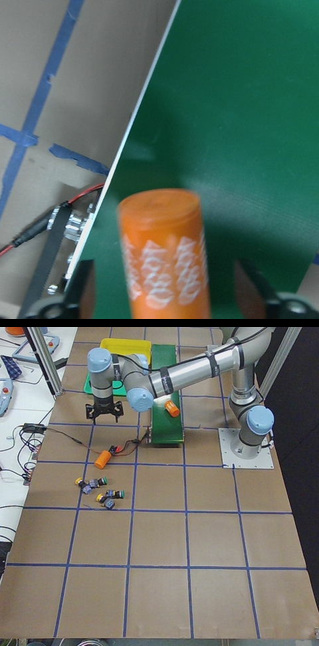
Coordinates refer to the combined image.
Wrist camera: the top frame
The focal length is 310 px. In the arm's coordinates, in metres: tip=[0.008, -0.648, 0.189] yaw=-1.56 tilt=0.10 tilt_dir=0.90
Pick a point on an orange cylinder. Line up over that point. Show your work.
Orange cylinder: at (164, 254)
Where the gripper would land: (162, 272)
Error right in the picture ≈ 0.001 m
Error up in the picture ≈ 0.010 m
Picture right, in the arm's axes = (cos(yaw), sin(yaw)) = (cos(-1.56), sin(-1.56)) = (0.011, -1.000)
Picture up, in the arm's axes = (-sin(yaw), cos(yaw)) = (1.000, 0.011)
Move = error right · picture right + error up · picture up = 0.001 · (0.011, -1.000) + 0.010 · (1.000, 0.011) = (0.010, -0.001) m
Goal = tip + move = (0.008, -0.648) + (0.010, -0.001) = (0.018, -0.649) m
Length of the move = √(0.010² + (-0.001)²) = 0.010 m
Lined up to begin with (within 0.02 m)? 0.010 < 0.02, so yes
